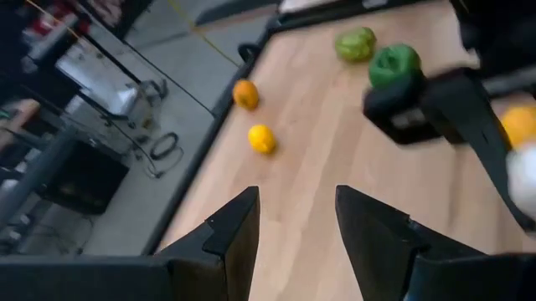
Question: If a robot mixed up left and right and fetched what it thought was the left one of the matt yellow lemon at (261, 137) and the green pepper at (395, 61) in this image, which would it bring, the matt yellow lemon or the green pepper at (395, 61)?
Answer: the green pepper

Question: Suppose a detector swapped the horizontal pixel positions of the green pepper at (395, 61) and the matt yellow lemon, with x growing rightward. Would the x-value it gives the matt yellow lemon be too large or too small?
Answer: too large

